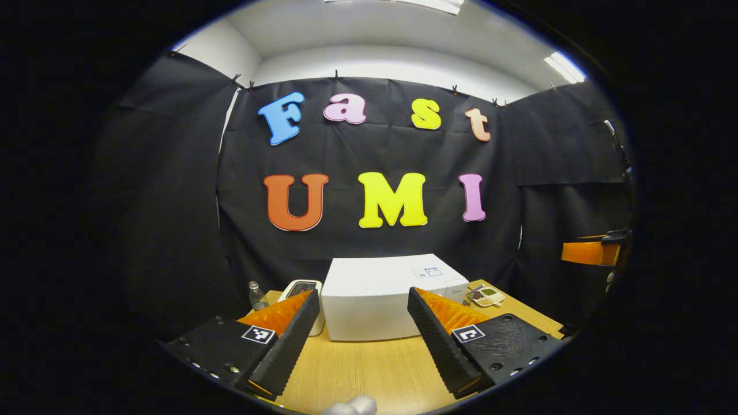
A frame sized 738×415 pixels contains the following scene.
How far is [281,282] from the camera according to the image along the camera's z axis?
0.783 meters

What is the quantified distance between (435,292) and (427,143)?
812mm

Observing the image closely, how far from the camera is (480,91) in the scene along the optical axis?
3.051 feet

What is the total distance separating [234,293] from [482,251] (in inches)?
54.77

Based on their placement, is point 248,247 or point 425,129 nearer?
point 248,247

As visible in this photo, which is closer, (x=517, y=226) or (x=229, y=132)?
(x=229, y=132)

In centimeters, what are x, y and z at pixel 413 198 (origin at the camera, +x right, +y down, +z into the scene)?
(23.5, -6.4, 88.7)

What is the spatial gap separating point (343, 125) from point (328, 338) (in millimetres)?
1018

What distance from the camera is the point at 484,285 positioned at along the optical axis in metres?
0.697

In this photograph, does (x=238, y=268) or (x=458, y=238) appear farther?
(x=458, y=238)

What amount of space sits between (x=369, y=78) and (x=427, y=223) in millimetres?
1029

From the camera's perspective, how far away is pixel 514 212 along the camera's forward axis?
87.1 cm

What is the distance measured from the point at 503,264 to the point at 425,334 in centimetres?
118.3

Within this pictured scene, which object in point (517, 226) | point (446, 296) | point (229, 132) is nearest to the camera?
point (446, 296)

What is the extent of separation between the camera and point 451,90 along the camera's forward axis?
0.895 m

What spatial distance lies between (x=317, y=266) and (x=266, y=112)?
37.46 inches

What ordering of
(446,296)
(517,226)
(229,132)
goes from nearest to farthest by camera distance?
1. (446,296)
2. (229,132)
3. (517,226)

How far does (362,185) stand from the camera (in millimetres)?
853

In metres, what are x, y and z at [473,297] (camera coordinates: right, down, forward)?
(0.456, 0.424, 0.603)

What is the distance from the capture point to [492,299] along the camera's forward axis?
1.803ft

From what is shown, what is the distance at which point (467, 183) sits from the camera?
884 millimetres

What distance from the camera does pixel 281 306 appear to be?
4.07 inches

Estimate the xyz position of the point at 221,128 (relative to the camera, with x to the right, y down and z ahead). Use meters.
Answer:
(-0.710, -0.451, 0.605)
